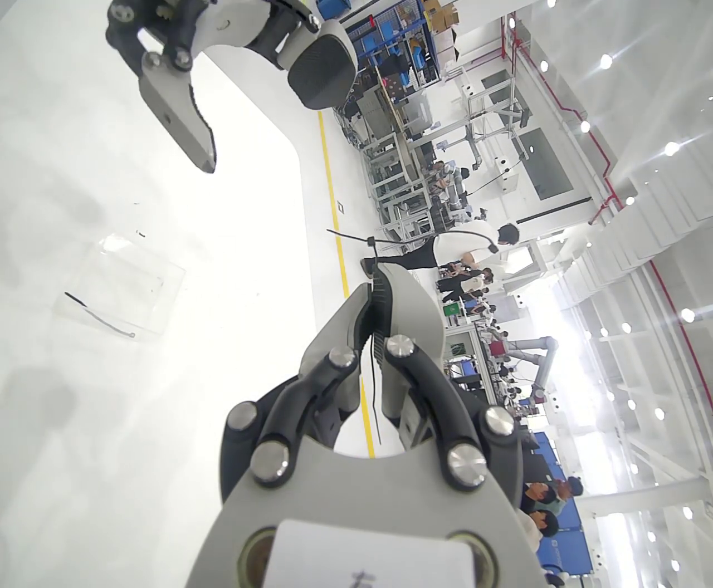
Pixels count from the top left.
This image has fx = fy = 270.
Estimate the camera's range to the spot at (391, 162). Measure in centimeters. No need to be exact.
456 centimeters
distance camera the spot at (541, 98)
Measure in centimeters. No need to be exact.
584 centimeters
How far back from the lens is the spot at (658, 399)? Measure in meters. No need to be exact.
4.67 meters
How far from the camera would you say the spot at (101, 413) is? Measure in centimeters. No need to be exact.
25 centimeters
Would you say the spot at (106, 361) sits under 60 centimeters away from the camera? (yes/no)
yes
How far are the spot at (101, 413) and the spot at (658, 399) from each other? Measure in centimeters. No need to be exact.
759 centimeters
